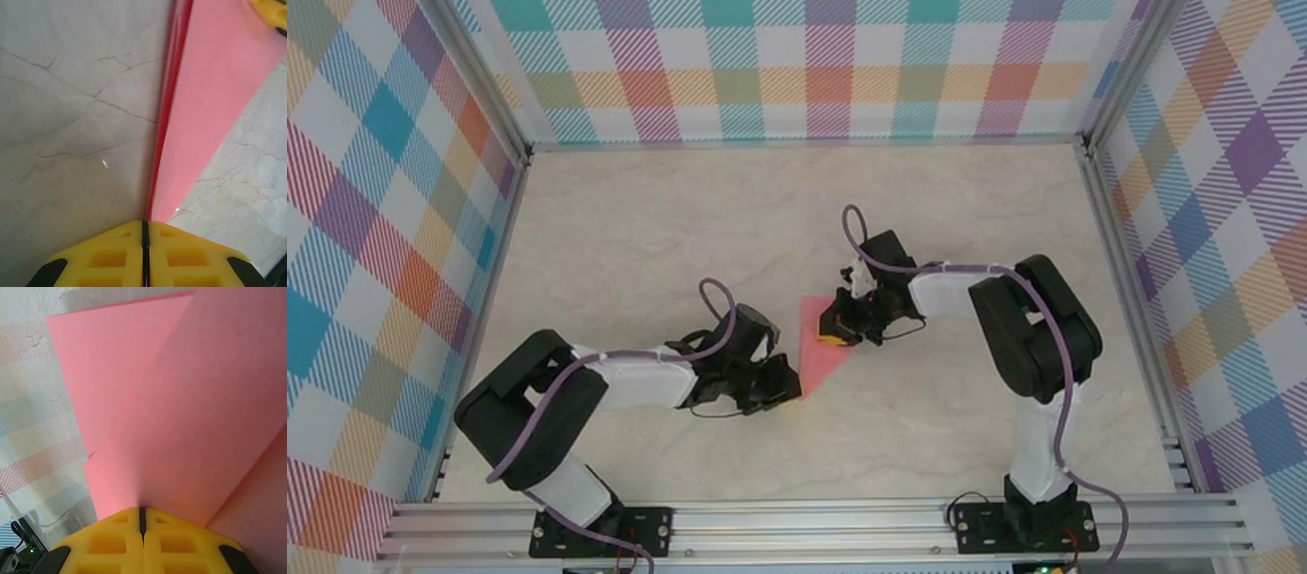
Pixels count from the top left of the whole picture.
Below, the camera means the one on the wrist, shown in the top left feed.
* **the paper at (212, 108) offset from fingertips:** 3.0cm right, then 4.1cm up, then 3.2cm forward
